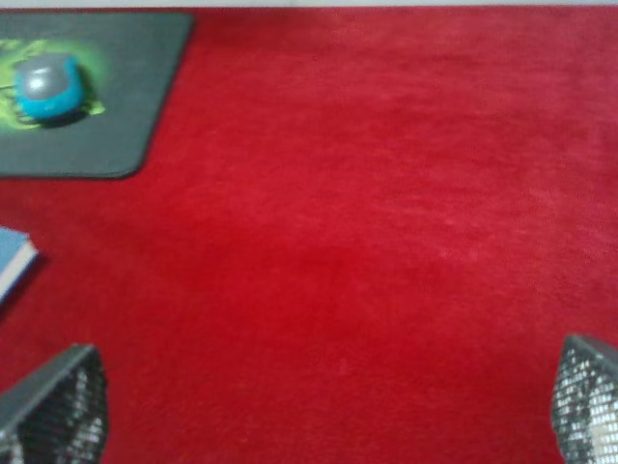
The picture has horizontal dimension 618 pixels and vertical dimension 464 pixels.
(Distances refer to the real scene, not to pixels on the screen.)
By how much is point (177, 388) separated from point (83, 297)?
107 millimetres

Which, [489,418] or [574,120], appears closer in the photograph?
[489,418]

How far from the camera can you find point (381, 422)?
1.169 feet

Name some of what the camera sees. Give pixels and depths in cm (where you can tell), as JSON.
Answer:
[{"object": "mouse", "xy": [47, 86], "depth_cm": 52.7}, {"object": "notebook", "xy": [12, 262]}]

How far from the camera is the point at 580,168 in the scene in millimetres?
470

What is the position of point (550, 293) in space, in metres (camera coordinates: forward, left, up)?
(0.403, -0.167, -0.040)

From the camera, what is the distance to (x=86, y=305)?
42.4 centimetres

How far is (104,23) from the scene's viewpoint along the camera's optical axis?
64.1cm

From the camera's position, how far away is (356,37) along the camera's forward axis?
0.602 m

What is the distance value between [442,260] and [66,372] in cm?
35.5

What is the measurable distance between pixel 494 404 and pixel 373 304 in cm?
10.0

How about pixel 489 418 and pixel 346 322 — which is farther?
pixel 346 322

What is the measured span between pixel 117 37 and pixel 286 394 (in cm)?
44.3

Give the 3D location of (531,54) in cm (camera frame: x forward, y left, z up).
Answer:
(56.0, -21.4, 17.2)

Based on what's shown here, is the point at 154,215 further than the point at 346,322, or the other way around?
the point at 154,215

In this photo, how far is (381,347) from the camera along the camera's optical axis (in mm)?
387

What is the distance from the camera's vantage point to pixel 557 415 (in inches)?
4.73

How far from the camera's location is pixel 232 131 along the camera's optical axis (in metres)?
0.528
